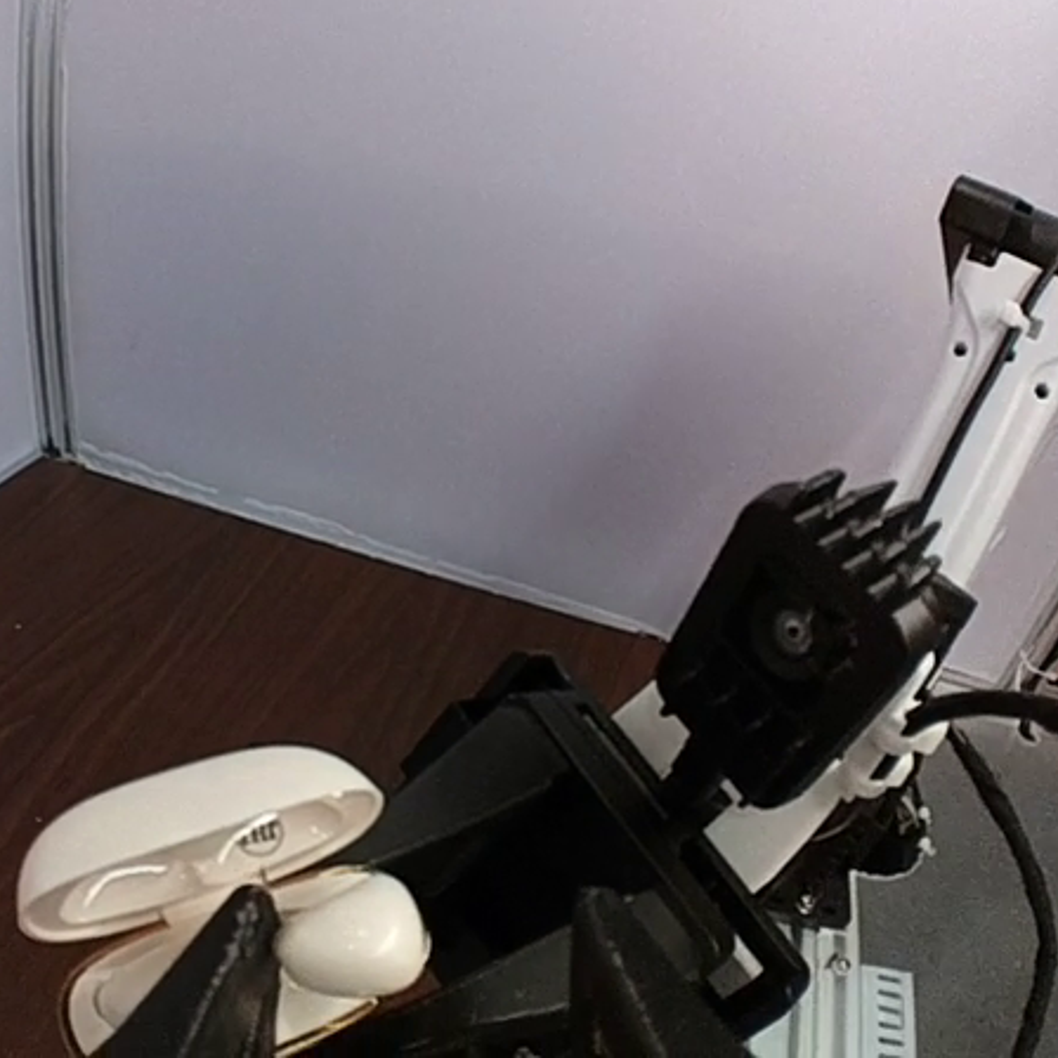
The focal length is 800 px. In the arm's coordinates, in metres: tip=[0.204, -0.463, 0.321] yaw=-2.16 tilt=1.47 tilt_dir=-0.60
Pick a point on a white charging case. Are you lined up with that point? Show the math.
White charging case: pixel (145, 858)
Where the gripper would land if it went straight down: (421, 932)
Error right in the picture ≈ -0.034 m
Error up in the picture ≈ 0.001 m
Picture right, in the arm's axes = (cos(yaw), sin(yaw)) = (cos(-2.16), sin(-2.16)) = (-0.556, -0.831)
Picture up, in the arm's axes = (-sin(yaw), cos(yaw)) = (0.831, -0.556)
Move = error right × picture right + error up × picture up = -0.034 × (-0.556, -0.831) + 0.001 × (0.831, -0.556) = (0.020, 0.028) m
Goal = tip + move = (0.204, -0.463) + (0.020, 0.028) = (0.224, -0.435) m
Length of the move = √(0.020² + 0.028²) = 0.034 m
Lined up (within 0.02 m)? 0.034 ≥ 0.02, so no
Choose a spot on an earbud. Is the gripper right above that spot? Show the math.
Earbud: pixel (360, 945)
Where the gripper would land if it went straight down: (421, 932)
Error right in the picture ≈ -0.008 m
Error up in the picture ≈ -0.004 m
Picture right, in the arm's axes = (cos(yaw), sin(yaw)) = (cos(-2.16), sin(-2.16)) = (-0.556, -0.831)
Picture up, in the arm's axes = (-sin(yaw), cos(yaw)) = (0.831, -0.556)
Move = error right × picture right + error up × picture up = -0.008 × (-0.556, -0.831) + (-0.004) × (0.831, -0.556) = (0.001, 0.009) m
Goal = tip + move = (0.204, -0.463) + (0.001, 0.009) = (0.205, -0.454) m
Length of the move = √(0.001² + 0.009²) = 0.009 m
Lined up (within 0.02 m)? 0.009 < 0.02, so yes
